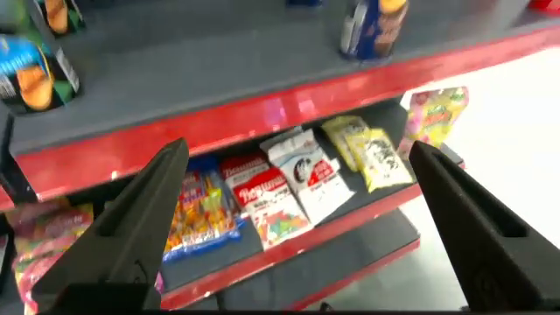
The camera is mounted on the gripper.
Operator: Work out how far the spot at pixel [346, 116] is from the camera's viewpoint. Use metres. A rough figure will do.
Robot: 0.88 m.
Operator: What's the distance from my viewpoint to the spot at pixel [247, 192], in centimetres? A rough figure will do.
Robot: 65 cm.
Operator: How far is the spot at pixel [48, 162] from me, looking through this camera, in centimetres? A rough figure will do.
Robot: 23 cm.
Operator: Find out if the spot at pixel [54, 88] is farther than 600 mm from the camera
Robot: Nope.
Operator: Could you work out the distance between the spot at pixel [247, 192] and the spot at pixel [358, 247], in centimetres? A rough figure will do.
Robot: 60 cm.
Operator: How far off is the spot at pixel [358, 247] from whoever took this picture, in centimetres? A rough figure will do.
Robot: 106 cm.
